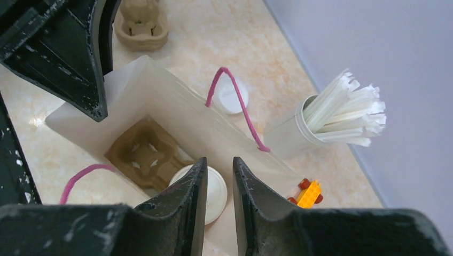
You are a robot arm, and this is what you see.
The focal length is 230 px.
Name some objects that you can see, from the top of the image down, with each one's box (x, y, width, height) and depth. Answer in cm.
- white round lid: [214, 74, 35, 40], 54.4 cm
- white cup: [263, 95, 67, 64], 49.1 cm
- white round lid: [169, 165, 59, 60], 34.1 cm

